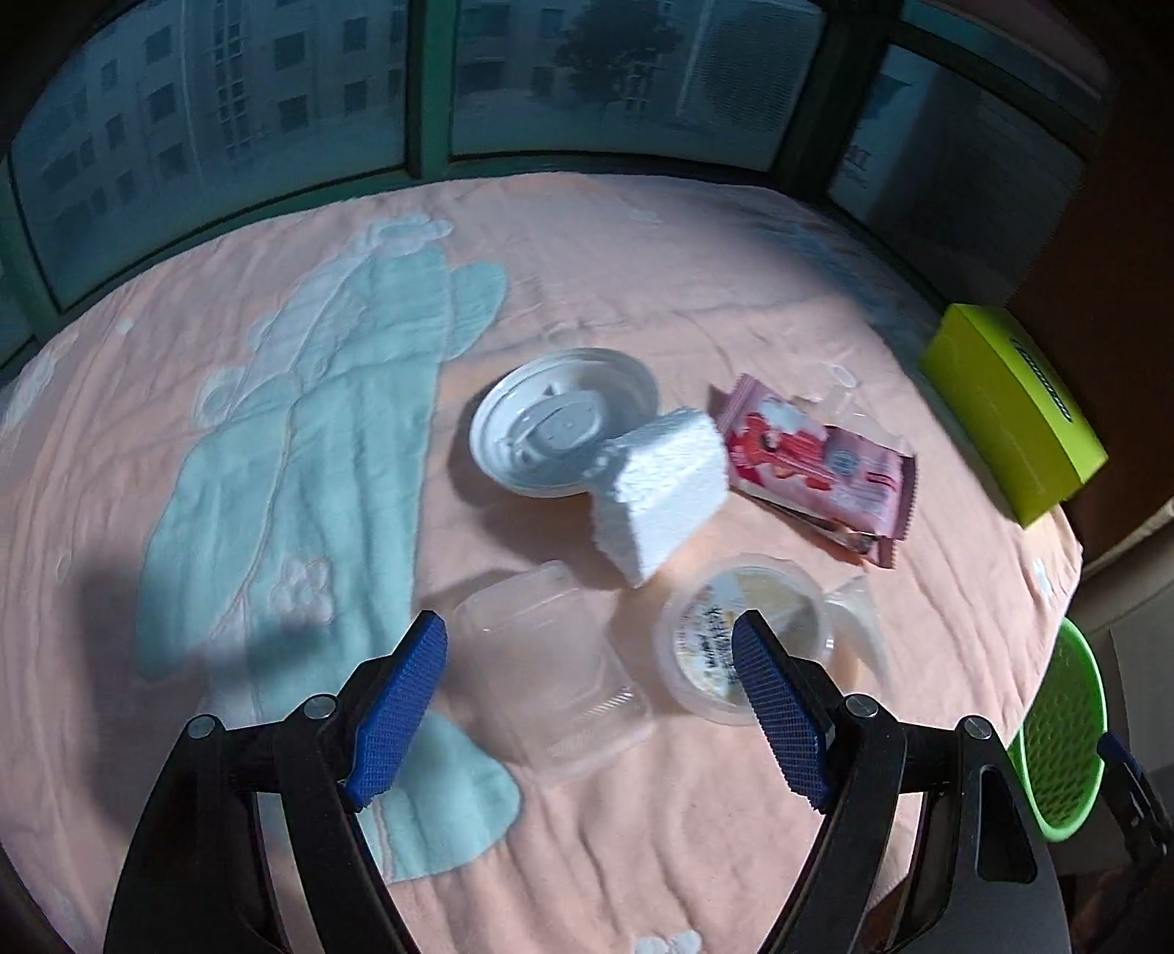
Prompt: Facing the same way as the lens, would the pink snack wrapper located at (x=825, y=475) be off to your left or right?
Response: right

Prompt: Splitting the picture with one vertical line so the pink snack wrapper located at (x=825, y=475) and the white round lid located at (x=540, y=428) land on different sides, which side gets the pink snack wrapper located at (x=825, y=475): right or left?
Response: right

